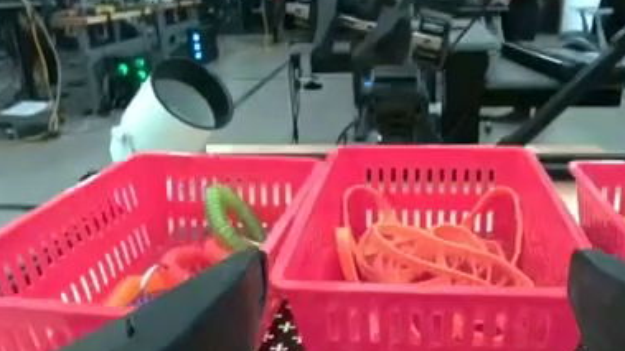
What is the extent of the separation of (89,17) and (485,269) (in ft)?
16.81

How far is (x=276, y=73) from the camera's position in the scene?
5.66m

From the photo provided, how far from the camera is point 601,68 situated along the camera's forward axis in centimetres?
68.4

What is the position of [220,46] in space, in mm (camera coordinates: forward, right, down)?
(6458, -1074, -1524)

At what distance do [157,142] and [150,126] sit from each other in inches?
0.87

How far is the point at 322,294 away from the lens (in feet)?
0.58

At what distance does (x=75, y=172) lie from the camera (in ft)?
11.50

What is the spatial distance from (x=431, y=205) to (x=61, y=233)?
0.19 m

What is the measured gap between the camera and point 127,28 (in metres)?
5.51

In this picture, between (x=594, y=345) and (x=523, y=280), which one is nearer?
(x=594, y=345)

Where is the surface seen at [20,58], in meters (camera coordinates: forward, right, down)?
(4.426, -2.277, -0.922)

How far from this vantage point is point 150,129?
0.66 meters

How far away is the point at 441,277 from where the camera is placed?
246 millimetres

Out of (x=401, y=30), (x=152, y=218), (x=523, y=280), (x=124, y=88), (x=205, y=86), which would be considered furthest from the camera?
(x=124, y=88)

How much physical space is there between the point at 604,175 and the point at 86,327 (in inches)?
9.55

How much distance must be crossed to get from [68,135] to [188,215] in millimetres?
4328

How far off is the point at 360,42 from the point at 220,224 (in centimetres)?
33.6

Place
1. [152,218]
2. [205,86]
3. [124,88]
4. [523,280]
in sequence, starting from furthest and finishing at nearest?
[124,88] → [205,86] → [152,218] → [523,280]

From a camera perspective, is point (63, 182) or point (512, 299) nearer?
point (512, 299)

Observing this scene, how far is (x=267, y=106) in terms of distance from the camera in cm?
455.7

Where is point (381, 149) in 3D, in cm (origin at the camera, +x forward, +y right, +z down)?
(30.5, 4.0, -1.5)

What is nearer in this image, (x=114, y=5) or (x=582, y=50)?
(x=582, y=50)

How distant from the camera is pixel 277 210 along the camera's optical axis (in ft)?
0.99
